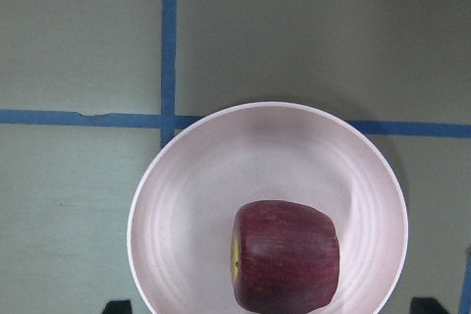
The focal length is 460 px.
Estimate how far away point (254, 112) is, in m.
0.30
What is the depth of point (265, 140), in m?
0.33
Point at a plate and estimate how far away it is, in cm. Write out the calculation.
Pixel: (290, 152)
Opposite edges: (128, 234), (407, 234)
Span in pixels = 407 - 128 = 279 px
Actual span: about 19.7 cm
Distance = focal length * actual span / span in pixels = 460 * 19.7 / 279 = 32.5 cm
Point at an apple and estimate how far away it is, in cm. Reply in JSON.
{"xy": [284, 245], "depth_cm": 27.2}
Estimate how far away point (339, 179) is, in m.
0.34
